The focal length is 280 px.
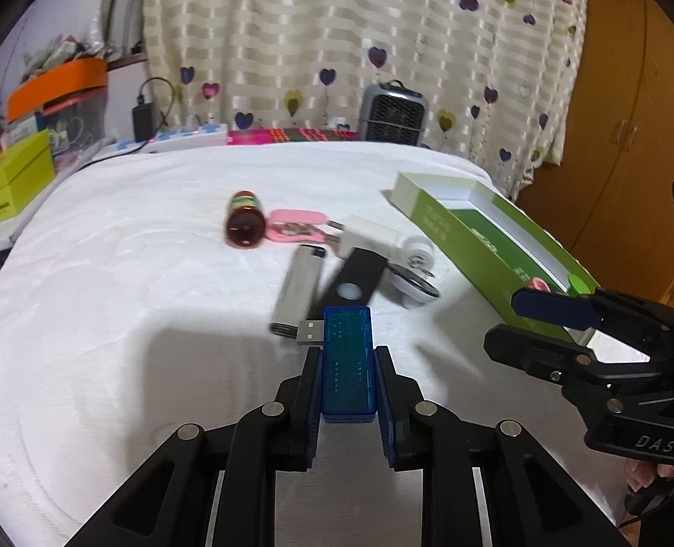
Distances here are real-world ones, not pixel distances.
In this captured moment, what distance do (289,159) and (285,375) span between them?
28.4 centimetres

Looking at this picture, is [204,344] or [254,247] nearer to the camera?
[204,344]

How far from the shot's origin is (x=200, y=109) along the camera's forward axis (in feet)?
1.790

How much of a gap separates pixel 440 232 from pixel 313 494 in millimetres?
223

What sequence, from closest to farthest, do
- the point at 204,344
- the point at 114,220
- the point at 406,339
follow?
the point at 204,344 → the point at 406,339 → the point at 114,220

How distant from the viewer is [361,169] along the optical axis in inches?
13.70

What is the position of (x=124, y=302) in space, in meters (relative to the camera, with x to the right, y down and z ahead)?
(-0.142, 0.018, 0.146)

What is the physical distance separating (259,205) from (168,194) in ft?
0.417

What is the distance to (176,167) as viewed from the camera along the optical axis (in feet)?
0.953

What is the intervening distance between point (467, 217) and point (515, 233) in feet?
0.225

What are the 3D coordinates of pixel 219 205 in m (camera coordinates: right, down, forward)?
(-0.110, -0.064, 0.240)

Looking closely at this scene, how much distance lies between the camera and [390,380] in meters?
0.093

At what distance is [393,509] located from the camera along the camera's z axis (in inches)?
3.57

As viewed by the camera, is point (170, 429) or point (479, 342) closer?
point (170, 429)

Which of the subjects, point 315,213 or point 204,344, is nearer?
point 204,344

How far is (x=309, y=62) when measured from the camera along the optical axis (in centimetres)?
52.0

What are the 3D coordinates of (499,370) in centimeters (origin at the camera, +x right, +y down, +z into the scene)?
(10.9, 6.5, 15.6)

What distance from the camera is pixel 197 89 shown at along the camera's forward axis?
0.503 m

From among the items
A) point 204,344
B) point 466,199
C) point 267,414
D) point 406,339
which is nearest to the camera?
point 267,414

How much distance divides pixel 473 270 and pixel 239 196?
20.0 centimetres

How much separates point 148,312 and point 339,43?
0.680 metres

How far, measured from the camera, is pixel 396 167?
0.383 meters

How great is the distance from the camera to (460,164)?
438 mm
